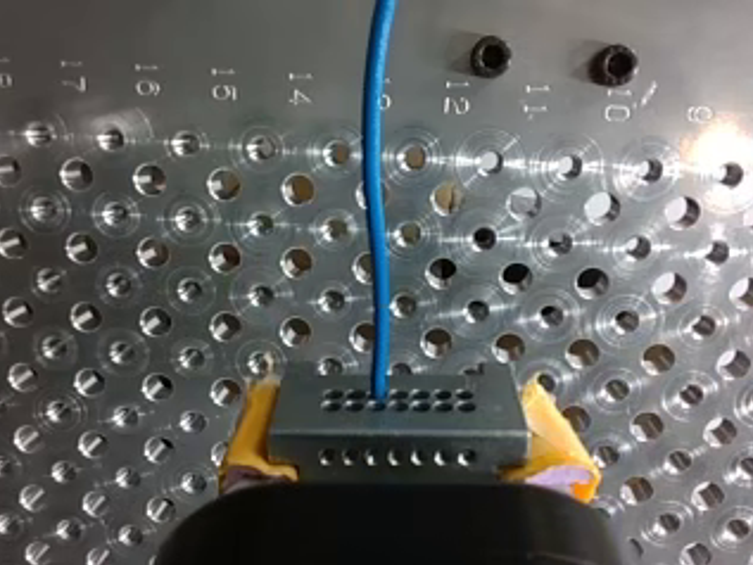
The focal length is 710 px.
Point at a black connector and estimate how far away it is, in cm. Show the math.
Location: (614, 65)
Endpoints: (590, 66), (637, 66)
Size in pixels = 637 − 590 = 47 px
Physical size ≈ 1.1 cm
Depth = focal length × physical size / size in pixels = 710 × 1.1 / 47 = 16.6 cm
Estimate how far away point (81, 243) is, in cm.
20.0
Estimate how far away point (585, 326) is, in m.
0.195
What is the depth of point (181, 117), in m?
0.188
